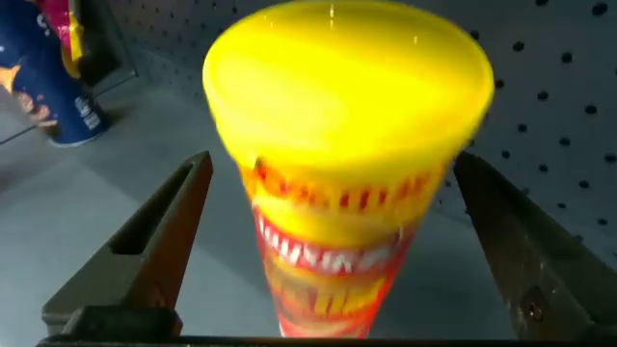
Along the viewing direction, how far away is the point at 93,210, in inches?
Approximately 12.1in
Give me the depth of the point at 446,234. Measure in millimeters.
Approximately 288mm
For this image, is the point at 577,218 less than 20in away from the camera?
Yes
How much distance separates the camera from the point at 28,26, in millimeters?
Approximately 281mm
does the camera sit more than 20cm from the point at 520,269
No
